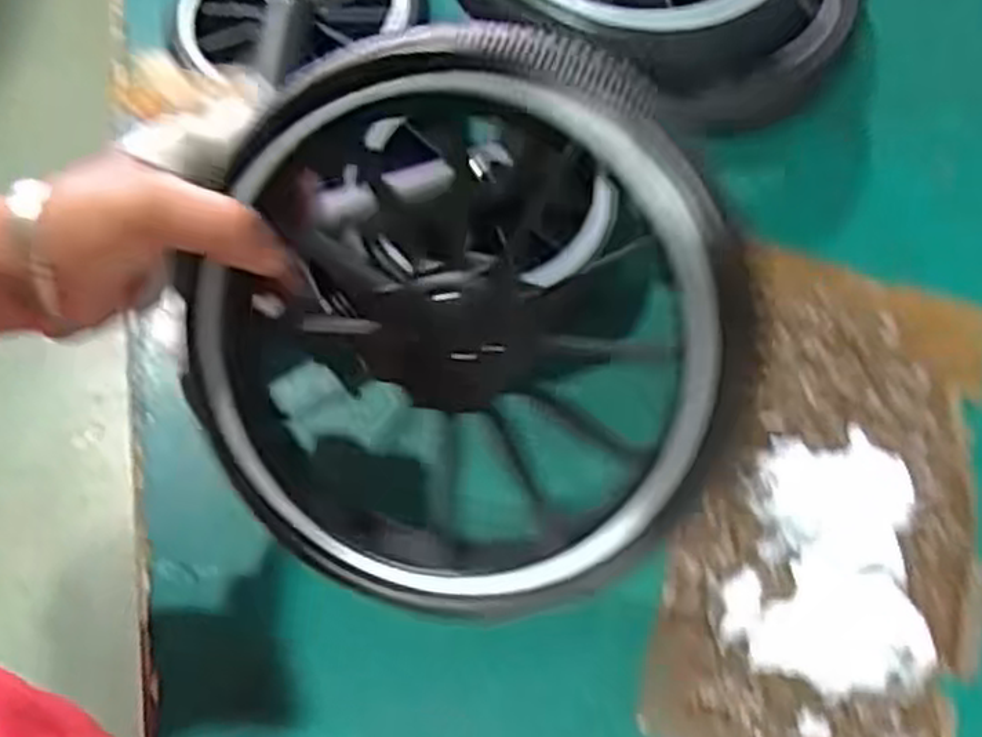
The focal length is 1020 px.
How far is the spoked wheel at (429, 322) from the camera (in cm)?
39.9
